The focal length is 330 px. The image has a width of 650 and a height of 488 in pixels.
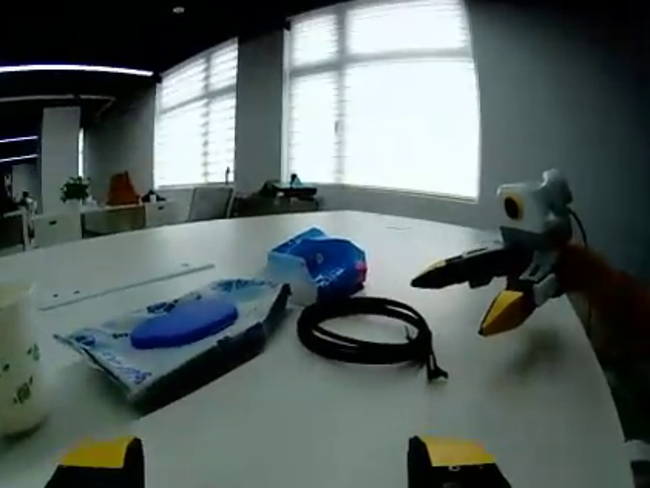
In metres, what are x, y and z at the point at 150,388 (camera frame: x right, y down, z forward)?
(-0.108, 0.088, 0.168)

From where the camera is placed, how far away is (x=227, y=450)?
14.3 cm

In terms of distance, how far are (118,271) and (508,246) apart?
584mm

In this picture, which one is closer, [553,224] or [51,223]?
[553,224]

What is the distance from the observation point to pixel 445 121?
84.29 inches

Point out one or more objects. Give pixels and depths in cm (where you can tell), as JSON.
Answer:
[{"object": "coiled black cable", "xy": [366, 332]}, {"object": "white table", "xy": [258, 470], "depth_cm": 13.2}, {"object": "blue tissue pack", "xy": [321, 263], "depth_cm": 39.7}]

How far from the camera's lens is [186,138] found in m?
3.82

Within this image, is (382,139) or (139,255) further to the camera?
(382,139)

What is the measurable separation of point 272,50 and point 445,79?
69.99 inches

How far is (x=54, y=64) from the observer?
2505 millimetres

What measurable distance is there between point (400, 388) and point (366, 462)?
0.08 metres

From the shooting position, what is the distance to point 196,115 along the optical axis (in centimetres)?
366.2

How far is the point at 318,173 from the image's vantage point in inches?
112.20

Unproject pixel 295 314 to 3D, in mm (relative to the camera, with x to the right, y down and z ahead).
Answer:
(-31, 76, 346)

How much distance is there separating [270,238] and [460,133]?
6.038 ft

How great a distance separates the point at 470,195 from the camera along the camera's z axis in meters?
2.11

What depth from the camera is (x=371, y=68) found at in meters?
2.42

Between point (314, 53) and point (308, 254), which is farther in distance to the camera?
point (314, 53)
